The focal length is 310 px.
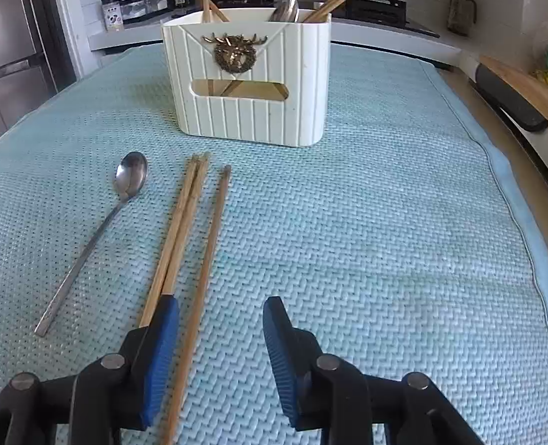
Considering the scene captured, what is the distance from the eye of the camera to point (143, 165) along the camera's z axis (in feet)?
0.796

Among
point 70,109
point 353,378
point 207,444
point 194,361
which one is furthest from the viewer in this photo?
point 70,109

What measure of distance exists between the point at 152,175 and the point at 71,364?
184 millimetres

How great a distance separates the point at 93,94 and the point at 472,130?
0.617 metres

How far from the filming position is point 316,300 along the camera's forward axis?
0.601 ft

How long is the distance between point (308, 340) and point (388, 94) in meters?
0.442

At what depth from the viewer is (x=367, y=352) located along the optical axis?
0.159 m

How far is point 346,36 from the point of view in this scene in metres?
0.604

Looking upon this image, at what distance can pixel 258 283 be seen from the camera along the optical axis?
0.624 feet

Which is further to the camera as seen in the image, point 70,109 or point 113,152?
point 70,109

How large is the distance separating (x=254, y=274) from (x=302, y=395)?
0.132 metres

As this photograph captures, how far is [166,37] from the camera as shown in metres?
0.239

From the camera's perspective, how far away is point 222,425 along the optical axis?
127 mm

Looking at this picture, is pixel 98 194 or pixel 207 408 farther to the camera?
pixel 98 194

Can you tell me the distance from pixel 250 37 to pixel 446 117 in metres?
0.320

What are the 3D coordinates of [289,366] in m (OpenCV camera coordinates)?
(0.005, 0.037, 0.074)

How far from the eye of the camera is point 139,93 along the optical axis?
422 mm

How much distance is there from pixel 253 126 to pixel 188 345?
215 millimetres

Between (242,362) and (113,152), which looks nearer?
(242,362)

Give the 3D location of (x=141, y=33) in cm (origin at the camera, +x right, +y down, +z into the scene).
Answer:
(-33.7, -52.1, 66.3)

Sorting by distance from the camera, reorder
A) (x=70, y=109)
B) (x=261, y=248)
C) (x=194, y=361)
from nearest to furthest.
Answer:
(x=194, y=361) < (x=261, y=248) < (x=70, y=109)

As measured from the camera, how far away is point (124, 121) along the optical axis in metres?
0.350

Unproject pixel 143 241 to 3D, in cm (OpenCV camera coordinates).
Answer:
(-9.4, 1.4, 20.8)
